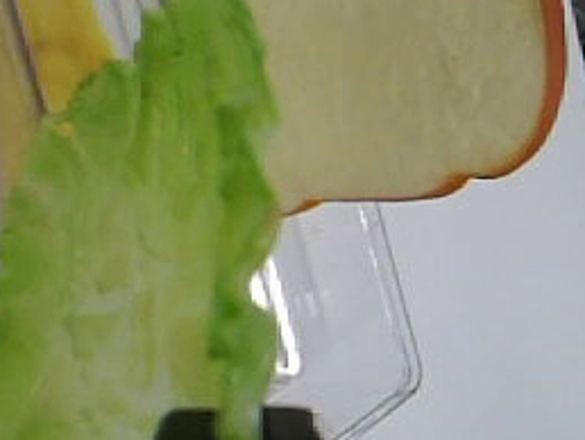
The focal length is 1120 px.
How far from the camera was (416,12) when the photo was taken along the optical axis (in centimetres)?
34.6

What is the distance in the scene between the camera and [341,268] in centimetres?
45.5

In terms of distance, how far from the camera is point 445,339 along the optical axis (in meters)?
0.513

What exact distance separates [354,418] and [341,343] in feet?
0.207

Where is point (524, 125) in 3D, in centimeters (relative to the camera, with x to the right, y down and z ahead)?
(6.9, -2.8, 33.7)

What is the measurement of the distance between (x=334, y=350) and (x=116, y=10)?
0.530ft

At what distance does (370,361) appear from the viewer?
0.433m

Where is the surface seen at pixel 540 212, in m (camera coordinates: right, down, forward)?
(0.128, -0.004, 0.587)

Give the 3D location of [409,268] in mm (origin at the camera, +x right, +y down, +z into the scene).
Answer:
(51, 21, 498)

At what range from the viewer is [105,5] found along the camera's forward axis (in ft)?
1.245

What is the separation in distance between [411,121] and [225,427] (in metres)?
0.253

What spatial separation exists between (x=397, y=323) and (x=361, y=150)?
2.97 inches

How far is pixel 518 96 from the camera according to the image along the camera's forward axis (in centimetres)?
33.5

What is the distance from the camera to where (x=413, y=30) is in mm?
348

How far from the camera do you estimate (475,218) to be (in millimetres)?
541

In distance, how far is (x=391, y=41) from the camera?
35.2 centimetres
